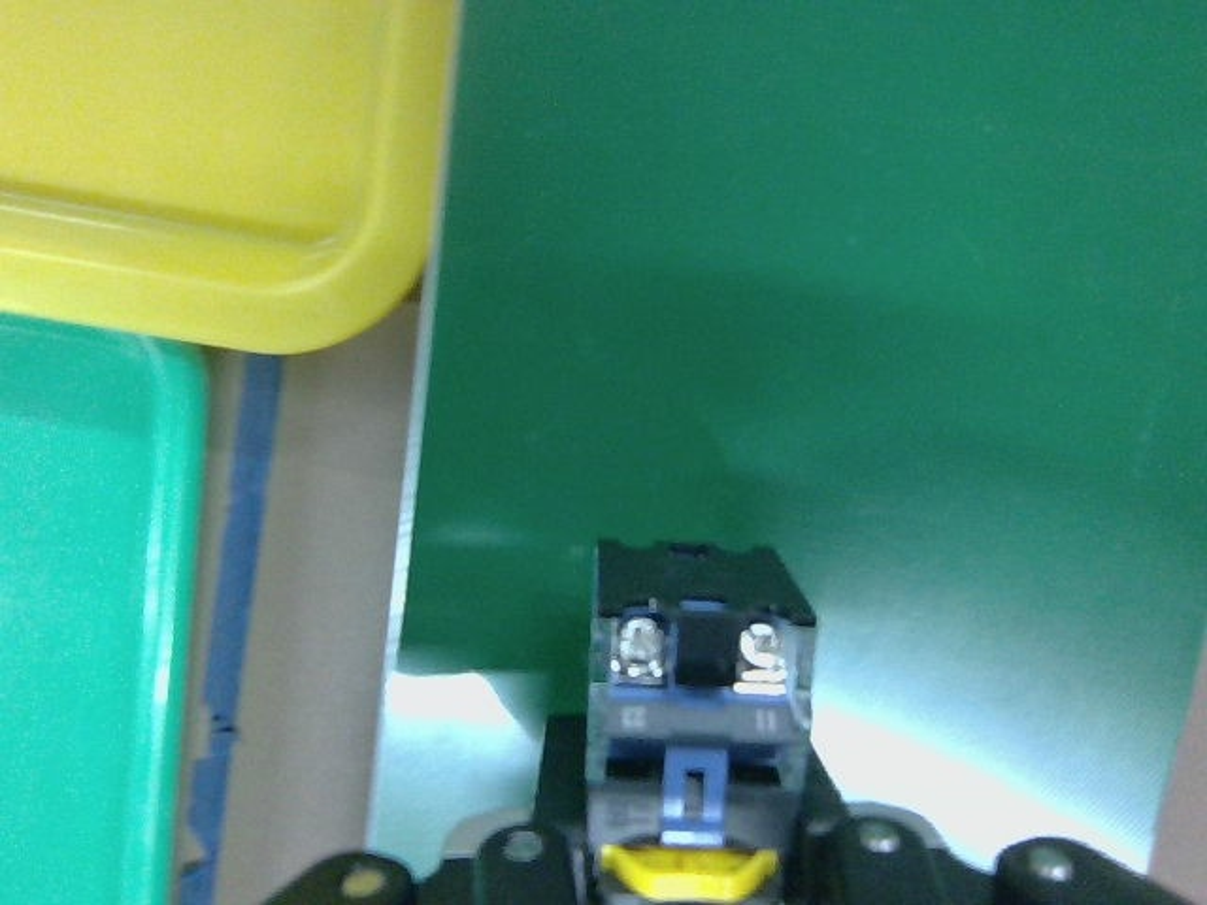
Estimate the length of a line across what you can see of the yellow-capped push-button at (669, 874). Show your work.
Physical size ≈ 2.0 cm
Opposite edges: (609, 872), (767, 878)
Size in the image = √((767 - 609)² + (878 - 872)²) = 158 px
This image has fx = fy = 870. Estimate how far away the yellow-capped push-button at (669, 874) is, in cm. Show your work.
Distance = focal length · physical size / size in the image = 870 · 2.0 / 158 = 11.0 cm
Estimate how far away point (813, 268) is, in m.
0.15
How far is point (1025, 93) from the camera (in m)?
0.15
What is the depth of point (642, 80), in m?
0.14
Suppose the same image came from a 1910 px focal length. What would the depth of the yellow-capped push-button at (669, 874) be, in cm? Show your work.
Distance = focal length · physical size / size in the image = 1910 · 2.0 / 158 = 24.2 cm
